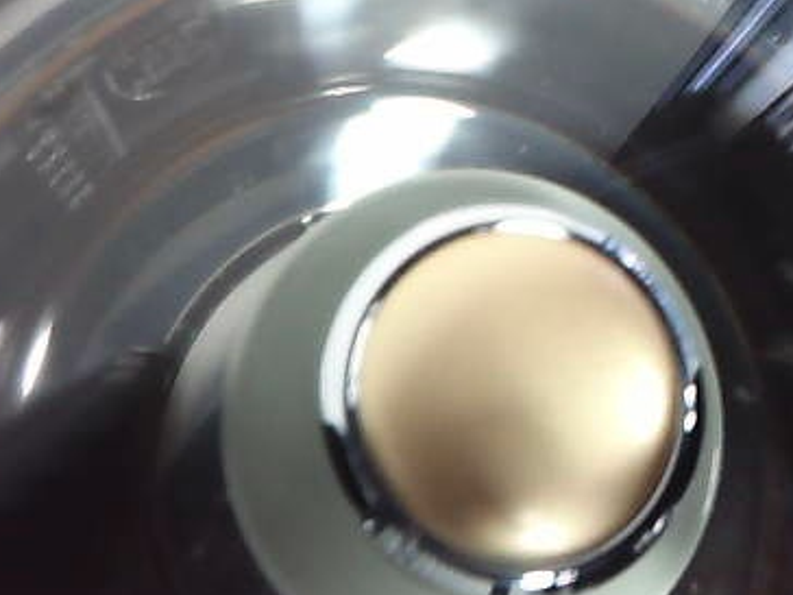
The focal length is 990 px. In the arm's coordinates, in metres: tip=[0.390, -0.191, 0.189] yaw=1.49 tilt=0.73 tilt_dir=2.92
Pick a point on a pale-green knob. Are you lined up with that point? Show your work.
Pale-green knob: pixel (508, 408)
Spot straight below the gripper: (468, 371)
Gap right in the picture ≈ 0.001 m
Gap up in the picture ≈ -0.009 m
Picture right, in the arm's axes = (cos(yaw), sin(yaw)) = (cos(1.49), sin(1.49)) = (0.081, 0.997)
Picture up, in the arm's axes = (-sin(yaw), cos(yaw)) = (-0.997, 0.081)
Move = gap right × picture right + gap up × picture up = 0.001 × (0.081, 0.997) + (-0.009) × (-0.997, 0.081) = (0.009, 0.000) m
Target = tip + move = (0.390, -0.191) + (0.009, 0.000) = (0.399, -0.191) m
Distance to move = √(0.009² + 0.000²) = 0.009 m
Lined up (within 0.02 m)? 0.009 < 0.02, so yes
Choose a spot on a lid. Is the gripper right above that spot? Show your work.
Lid: pixel (258, 81)
Spot straight below the gripper: (468, 371)
Gap right in the picture ≈ -0.036 m
Gap up in the picture ≈ 0.064 m
Picture right, in the arm's axes = (cos(yaw), sin(yaw)) = (cos(1.49), sin(1.49)) = (0.081, 0.997)
Picture up, in the arm's axes = (-sin(yaw), cos(yaw)) = (-0.997, 0.081)
Move = gap right × picture right + gap up × picture up = -0.036 × (0.081, 0.997) + 0.064 × (-0.997, 0.081) = (-0.067, -0.031) m
Target = tip + move = (0.390, -0.191) + (-0.067, -0.031) = (0.323, -0.222) m
Distance to move = √((-0.067)² + (-0.031)²) = 0.074 m
Lined up (within 0.02 m)? 0.074 ≥ 0.02, so no
